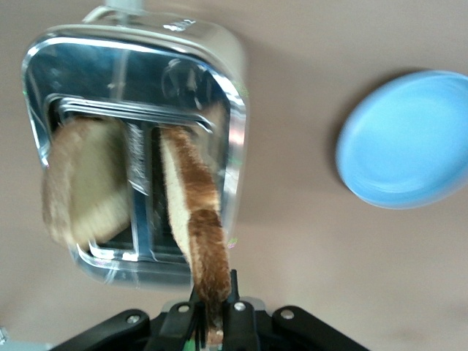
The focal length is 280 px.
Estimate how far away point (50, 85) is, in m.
0.18
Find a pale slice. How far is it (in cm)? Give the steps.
Pixel: (85, 189)
Endpoints: (86, 118), (86, 246)
Apparent size = 246 − 118 = 128 px
Real size ≈ 9.8 cm
Distance = focal length × real size ÷ apparent size = 280 × 9.8 ÷ 128 = 21.4 cm
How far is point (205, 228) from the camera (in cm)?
13.5
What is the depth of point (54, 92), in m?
0.18
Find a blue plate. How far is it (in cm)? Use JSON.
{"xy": [402, 148], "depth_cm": 40.0}
